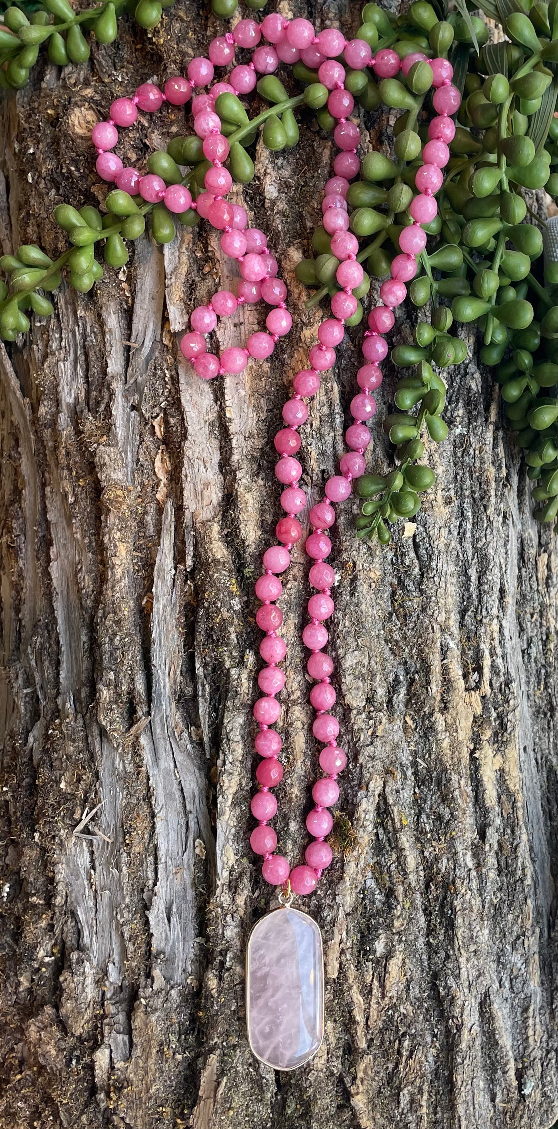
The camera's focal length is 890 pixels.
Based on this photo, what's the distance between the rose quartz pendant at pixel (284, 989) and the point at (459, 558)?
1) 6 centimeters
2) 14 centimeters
2

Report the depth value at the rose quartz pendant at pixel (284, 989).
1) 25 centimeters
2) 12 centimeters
1

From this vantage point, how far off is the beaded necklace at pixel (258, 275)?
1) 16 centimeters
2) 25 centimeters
2

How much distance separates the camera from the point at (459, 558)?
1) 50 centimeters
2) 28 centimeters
2

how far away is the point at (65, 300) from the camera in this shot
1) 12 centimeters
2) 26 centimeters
2

